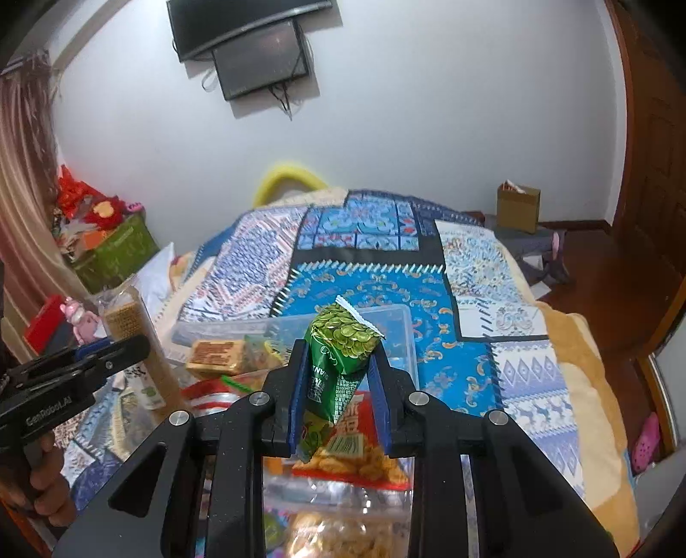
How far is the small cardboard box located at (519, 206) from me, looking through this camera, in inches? 34.8 in.
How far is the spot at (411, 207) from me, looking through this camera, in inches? 19.0 in.
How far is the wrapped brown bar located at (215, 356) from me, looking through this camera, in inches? 9.3 in.
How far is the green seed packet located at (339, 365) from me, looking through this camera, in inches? 4.1 in.
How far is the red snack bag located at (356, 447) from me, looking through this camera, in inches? 6.2 in.
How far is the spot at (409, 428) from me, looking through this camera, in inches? 2.6 in.
